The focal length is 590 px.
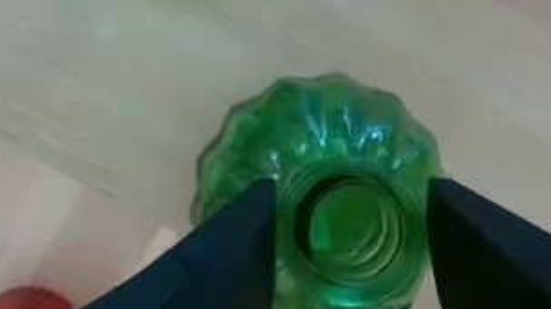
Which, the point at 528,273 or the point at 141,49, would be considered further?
the point at 141,49

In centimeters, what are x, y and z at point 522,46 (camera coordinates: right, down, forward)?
(8.1, -3.6, 18.7)

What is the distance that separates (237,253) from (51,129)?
0.12m

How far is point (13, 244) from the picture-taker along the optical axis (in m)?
0.32

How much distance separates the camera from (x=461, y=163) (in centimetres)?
18.8

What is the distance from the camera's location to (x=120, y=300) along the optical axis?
0.208 ft

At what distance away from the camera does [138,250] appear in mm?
327

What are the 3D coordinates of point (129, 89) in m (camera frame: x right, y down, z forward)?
(-0.045, -0.020, 0.180)

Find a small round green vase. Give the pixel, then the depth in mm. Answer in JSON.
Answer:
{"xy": [318, 212], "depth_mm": 109}

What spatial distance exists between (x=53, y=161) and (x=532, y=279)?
14.8cm

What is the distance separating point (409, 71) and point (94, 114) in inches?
3.90

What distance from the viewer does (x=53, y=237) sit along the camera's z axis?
1.062 ft

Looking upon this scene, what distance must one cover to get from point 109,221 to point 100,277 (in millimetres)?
30

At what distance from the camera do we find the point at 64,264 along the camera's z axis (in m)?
0.33

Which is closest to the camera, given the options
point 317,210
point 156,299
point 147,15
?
point 156,299

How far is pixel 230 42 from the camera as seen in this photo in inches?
7.12

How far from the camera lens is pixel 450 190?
0.10m
